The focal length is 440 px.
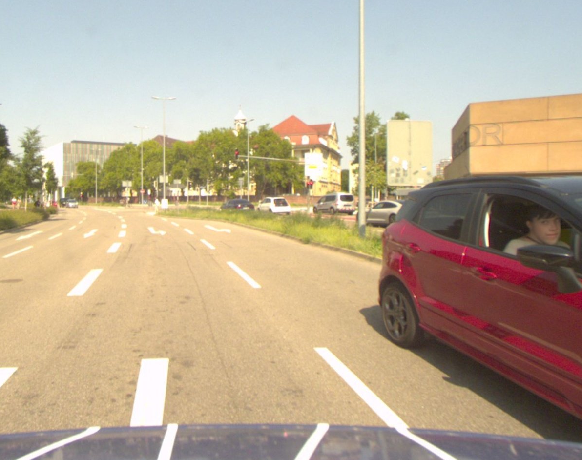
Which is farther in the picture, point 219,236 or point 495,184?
point 495,184

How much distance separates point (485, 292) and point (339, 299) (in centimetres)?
405

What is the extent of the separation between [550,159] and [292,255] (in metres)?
25.5

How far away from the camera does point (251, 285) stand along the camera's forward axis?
8441 millimetres

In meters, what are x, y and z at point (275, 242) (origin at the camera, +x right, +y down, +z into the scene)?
(-0.74, 0.43, 16.05)

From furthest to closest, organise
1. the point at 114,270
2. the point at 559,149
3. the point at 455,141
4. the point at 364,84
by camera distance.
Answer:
the point at 455,141, the point at 559,149, the point at 364,84, the point at 114,270

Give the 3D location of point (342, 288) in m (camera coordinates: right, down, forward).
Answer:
(0.75, 1.01, 8.33)

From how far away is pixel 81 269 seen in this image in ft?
32.2

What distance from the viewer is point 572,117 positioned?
105 ft

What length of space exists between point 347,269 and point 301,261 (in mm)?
1391

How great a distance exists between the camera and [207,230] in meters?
21.2

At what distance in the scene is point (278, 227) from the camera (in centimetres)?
1791

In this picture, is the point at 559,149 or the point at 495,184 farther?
the point at 495,184

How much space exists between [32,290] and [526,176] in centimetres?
3529

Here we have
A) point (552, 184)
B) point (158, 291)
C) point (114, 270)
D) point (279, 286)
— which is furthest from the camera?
point (552, 184)

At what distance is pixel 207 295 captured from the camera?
753 centimetres

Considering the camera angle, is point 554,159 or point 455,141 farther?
point 455,141

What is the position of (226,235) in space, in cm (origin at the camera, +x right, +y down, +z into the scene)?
(-293, 22, 1899)

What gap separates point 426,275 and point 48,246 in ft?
46.3

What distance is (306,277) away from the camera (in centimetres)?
937

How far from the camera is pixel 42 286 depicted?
7.84 meters

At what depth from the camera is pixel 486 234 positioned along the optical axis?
393 centimetres

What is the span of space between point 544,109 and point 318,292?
2964cm
